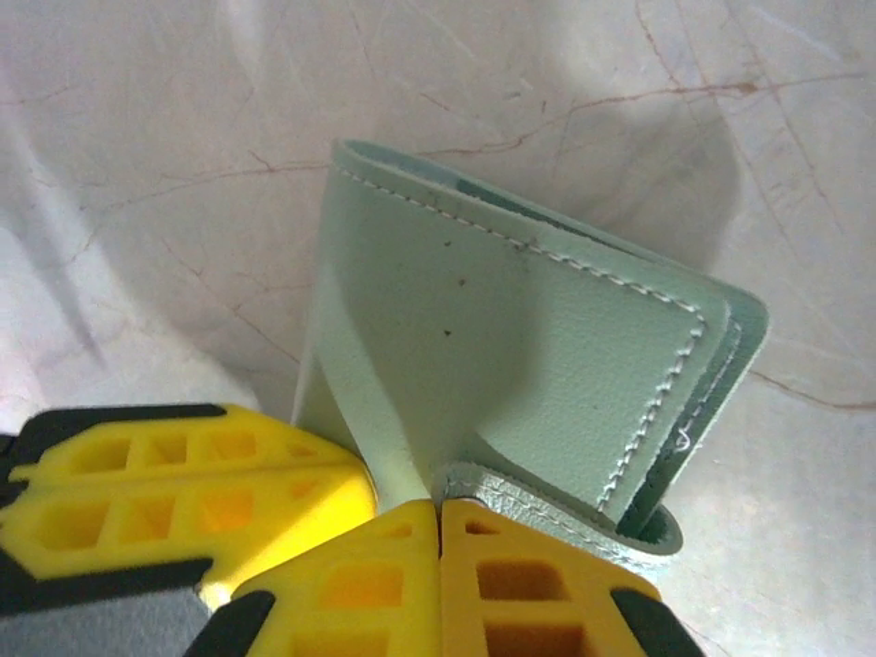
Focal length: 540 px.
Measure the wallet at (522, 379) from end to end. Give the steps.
True span ≈ 7.1 cm
Edge pixels: (314, 296), (694, 448)
Apparent span = √((694 - 314)² + (448 - 296)²) = 409 px
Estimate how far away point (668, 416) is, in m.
0.08
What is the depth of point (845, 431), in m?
0.09
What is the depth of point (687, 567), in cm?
10.6
